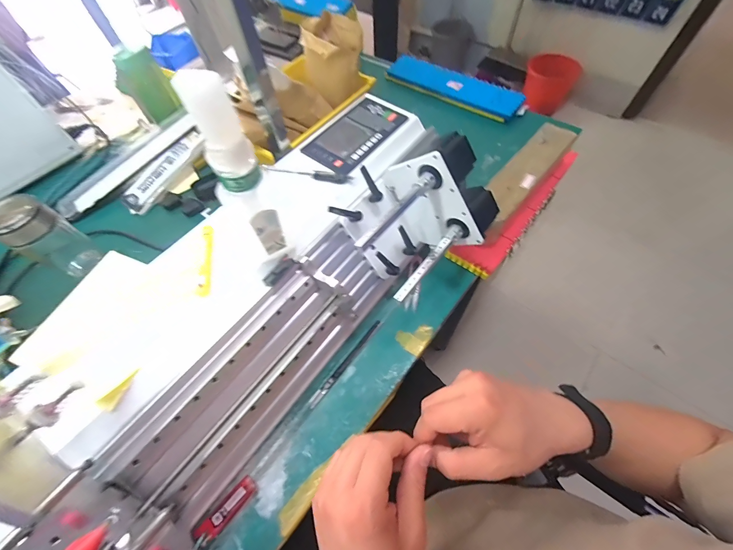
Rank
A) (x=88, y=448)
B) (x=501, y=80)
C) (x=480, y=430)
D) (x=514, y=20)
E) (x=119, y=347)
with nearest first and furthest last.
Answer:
(x=480, y=430), (x=88, y=448), (x=119, y=347), (x=514, y=20), (x=501, y=80)

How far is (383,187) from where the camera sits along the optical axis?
1.535 ft

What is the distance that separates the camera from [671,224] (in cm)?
139.4

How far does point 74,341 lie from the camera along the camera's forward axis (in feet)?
1.105

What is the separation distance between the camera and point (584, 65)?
160.6 cm

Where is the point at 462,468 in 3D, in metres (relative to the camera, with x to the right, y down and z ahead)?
(0.080, 0.162, 0.262)

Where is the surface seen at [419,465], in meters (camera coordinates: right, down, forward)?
(0.045, 0.160, 0.264)

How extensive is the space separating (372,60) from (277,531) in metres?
1.056

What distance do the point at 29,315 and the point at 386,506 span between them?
2.304 feet

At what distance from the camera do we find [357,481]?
23.9cm

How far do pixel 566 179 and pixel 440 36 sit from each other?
44.25 inches

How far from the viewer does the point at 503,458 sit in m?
0.258

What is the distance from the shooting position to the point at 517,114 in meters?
0.727

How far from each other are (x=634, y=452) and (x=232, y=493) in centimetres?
46.3

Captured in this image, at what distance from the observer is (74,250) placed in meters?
0.507

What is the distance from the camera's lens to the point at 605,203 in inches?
61.45

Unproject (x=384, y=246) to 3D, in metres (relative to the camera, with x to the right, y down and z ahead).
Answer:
(0.027, -0.043, 0.479)

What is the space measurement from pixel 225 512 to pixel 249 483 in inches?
1.43

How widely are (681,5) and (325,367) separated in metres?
2.043

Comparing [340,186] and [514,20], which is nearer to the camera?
[340,186]

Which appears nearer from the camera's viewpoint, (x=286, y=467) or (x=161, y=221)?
(x=286, y=467)

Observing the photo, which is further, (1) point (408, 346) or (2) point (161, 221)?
(2) point (161, 221)

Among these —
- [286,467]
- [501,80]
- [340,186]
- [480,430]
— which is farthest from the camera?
[501,80]
